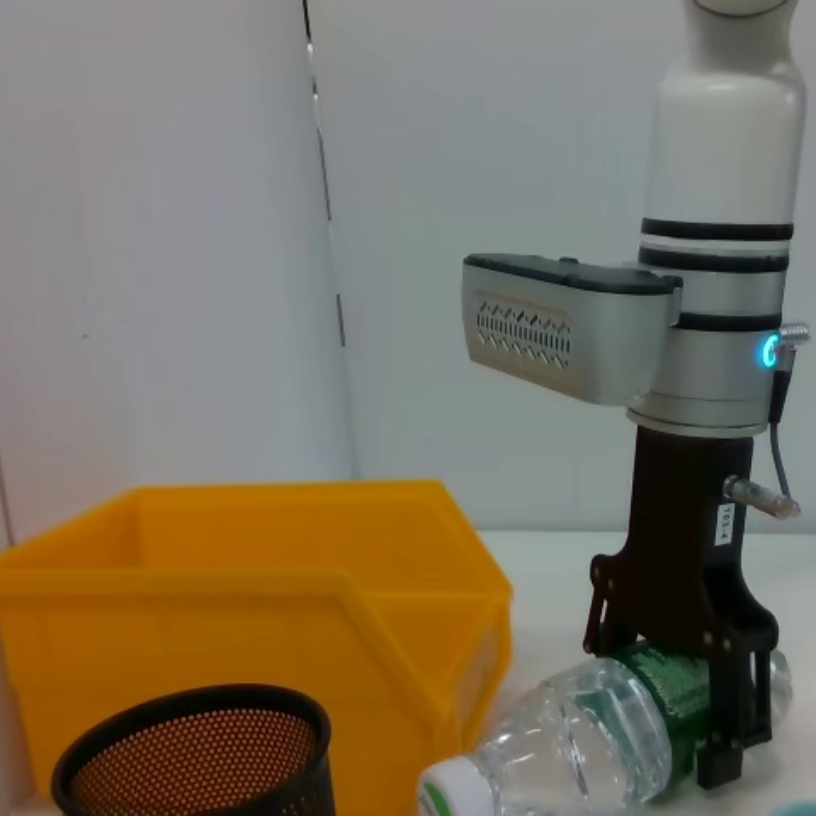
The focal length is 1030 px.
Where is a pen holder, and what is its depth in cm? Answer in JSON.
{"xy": [191, 755], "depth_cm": 35.6}
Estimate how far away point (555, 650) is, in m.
0.613
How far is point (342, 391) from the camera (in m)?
0.866
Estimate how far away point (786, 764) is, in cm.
46.8
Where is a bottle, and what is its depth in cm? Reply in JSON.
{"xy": [582, 748], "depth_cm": 41.4}
